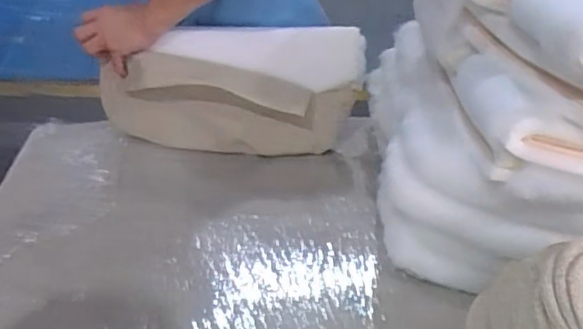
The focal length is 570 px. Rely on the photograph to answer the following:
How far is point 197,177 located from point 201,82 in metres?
0.172

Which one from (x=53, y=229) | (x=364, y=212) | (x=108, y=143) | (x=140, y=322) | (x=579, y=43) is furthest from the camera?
(x=108, y=143)

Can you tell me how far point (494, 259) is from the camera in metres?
0.751

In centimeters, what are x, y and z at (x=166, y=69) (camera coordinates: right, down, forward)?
(-21.2, -16.2, 96.7)

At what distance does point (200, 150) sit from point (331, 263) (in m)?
0.358

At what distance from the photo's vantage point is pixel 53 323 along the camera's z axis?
0.730 metres

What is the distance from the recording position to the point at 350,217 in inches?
36.29

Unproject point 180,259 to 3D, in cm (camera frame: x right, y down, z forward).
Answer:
(-16.1, 13.8, 82.4)

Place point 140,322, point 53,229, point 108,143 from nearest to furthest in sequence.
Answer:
1. point 140,322
2. point 53,229
3. point 108,143

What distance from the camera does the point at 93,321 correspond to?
74.0 cm

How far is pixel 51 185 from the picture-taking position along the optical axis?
0.920 metres

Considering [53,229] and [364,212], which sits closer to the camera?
[53,229]

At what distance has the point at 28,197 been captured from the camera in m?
0.892

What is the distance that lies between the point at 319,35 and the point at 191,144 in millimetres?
305

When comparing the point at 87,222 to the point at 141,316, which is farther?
the point at 87,222

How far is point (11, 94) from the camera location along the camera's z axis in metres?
2.573

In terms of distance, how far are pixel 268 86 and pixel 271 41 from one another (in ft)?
0.367

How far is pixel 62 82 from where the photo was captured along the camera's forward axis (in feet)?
8.972

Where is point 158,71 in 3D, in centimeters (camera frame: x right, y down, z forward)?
(-22.5, -15.8, 96.8)

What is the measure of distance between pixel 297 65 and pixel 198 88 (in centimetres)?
18.3

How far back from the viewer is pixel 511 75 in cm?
63.2

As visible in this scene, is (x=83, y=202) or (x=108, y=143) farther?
(x=108, y=143)

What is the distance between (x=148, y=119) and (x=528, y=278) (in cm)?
70.1
